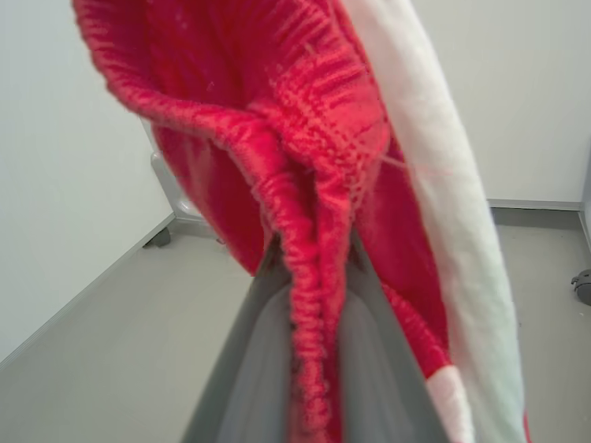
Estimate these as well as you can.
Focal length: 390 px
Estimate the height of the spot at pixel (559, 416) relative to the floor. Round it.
approx. 0 cm

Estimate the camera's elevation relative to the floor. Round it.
approx. 58 cm

